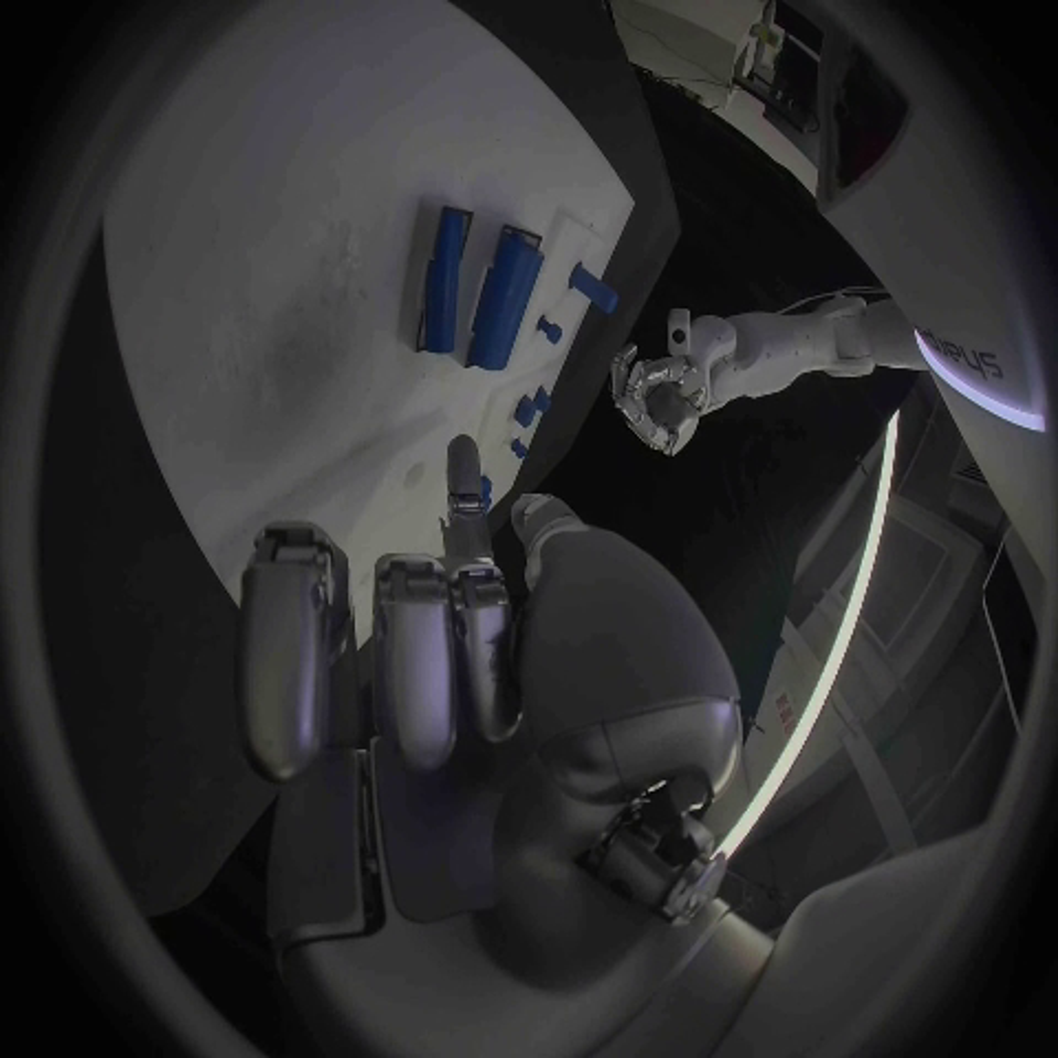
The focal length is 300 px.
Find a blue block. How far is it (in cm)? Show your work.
Position in the image: (512, 276)
Edges: (481, 366), (525, 237)
Size in pixels = sqrt((525 - 481)**2 + (366 - 237)**2) = 136 px
Physical size ~ 6.3 cm
Depth = focal length * physical size / size in pixels = 300 * 6.3 / 136 = 13.9 cm
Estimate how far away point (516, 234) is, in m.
0.124
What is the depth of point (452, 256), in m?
0.104
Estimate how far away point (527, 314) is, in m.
0.205
